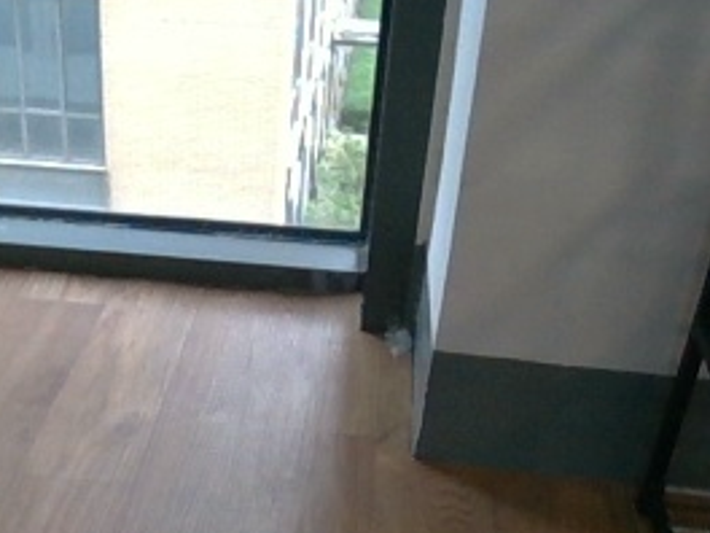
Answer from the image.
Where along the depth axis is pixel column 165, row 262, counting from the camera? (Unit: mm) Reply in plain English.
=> Estimated at 1363 mm.
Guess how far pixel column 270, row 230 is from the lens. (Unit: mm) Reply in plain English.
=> About 1447 mm from the camera.
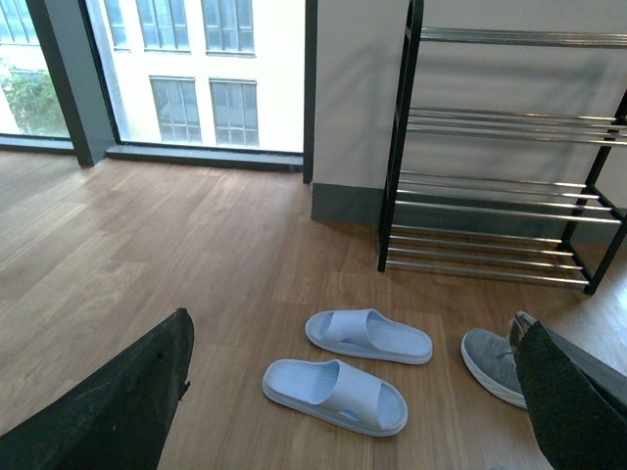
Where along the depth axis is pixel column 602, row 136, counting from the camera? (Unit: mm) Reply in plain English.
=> Estimated at 802 mm.
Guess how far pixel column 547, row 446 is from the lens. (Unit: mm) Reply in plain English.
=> About 84 mm from the camera.
